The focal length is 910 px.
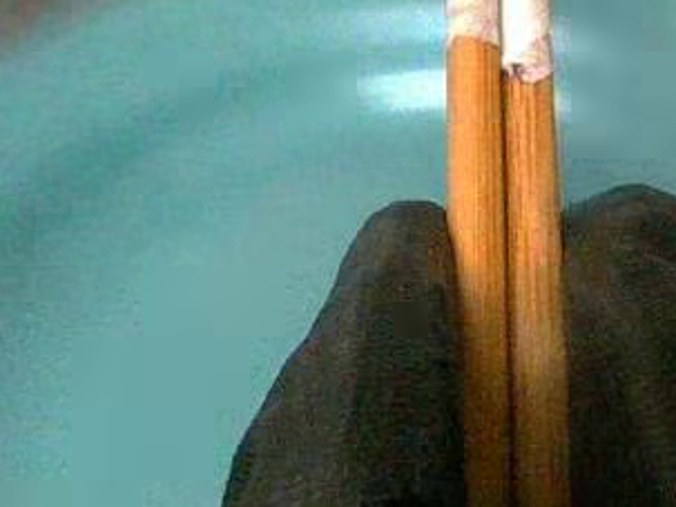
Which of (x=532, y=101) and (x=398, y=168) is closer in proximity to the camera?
(x=532, y=101)

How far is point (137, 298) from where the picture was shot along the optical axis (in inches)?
7.06

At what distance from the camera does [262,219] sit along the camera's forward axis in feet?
0.61

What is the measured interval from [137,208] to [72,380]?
37mm

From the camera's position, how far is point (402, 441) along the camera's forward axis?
6.3cm

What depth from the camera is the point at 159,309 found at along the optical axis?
0.18 metres

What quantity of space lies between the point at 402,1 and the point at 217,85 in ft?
0.15

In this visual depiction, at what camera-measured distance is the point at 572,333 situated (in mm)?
77

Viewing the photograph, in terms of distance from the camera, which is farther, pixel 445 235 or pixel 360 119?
pixel 360 119

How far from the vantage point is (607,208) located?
8.6cm

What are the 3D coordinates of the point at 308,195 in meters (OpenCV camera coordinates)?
(-0.006, -0.012, 0.188)

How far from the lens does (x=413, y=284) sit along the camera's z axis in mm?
77

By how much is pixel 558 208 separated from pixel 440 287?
1.6 centimetres

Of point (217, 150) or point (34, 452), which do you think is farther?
point (217, 150)

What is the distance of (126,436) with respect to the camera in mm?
164

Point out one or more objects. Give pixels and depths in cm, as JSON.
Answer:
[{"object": "teal plate", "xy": [50, 407], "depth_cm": 16.9}]

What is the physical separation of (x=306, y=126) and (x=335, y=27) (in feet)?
0.08

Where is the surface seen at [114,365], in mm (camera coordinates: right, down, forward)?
(-41, 20, 172)
